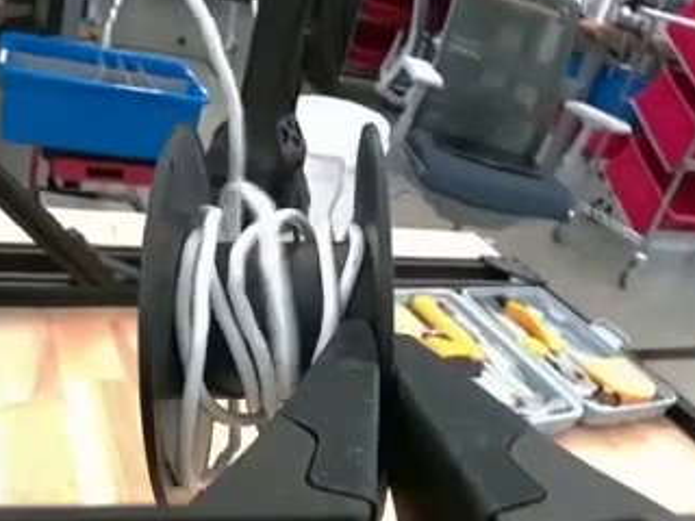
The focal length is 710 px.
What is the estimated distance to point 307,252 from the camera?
0.125 metres

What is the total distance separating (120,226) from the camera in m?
0.703

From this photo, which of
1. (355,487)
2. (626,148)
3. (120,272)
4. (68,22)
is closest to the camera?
(355,487)

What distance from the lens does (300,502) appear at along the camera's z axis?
0.189 ft

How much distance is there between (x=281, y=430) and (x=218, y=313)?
53 mm

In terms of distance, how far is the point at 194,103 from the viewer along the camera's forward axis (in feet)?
6.384

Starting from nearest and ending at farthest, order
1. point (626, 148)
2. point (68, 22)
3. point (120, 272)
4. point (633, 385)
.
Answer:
point (120, 272), point (633, 385), point (68, 22), point (626, 148)

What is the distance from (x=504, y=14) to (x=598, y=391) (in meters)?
2.236

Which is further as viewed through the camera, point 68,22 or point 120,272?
point 68,22

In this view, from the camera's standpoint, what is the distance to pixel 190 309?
0.120 m

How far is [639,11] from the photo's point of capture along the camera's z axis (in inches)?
132.55

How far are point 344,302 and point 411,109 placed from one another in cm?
221.6

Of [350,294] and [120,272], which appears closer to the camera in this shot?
[350,294]

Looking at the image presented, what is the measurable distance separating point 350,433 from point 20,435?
0.434 m

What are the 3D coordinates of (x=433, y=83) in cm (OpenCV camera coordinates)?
(25.6, -53.6, 212.5)

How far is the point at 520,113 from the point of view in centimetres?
258.5

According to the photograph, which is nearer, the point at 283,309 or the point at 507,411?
the point at 507,411

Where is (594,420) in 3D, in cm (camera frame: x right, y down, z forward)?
(21.2, 13.8, 62.1)

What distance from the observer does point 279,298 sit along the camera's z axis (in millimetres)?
122

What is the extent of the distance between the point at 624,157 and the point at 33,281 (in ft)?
10.431

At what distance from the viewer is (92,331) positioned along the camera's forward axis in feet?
1.814

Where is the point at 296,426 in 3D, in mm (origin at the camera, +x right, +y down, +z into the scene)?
(-5, 17, 71)

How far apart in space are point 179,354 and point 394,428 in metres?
0.046
